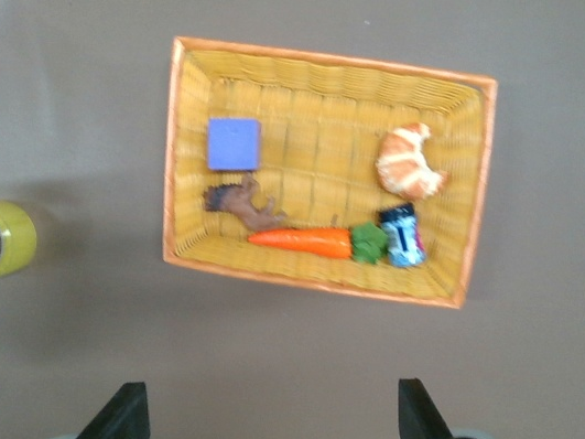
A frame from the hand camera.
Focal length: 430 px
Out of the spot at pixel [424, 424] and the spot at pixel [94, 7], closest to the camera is the spot at pixel [424, 424].
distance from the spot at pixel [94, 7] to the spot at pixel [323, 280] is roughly 49 cm
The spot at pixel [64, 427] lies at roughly 65 cm from the camera.
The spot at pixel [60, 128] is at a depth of 62 cm.
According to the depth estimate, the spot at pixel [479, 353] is 59 cm from the camera.
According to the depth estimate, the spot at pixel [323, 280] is 55 cm from the camera.
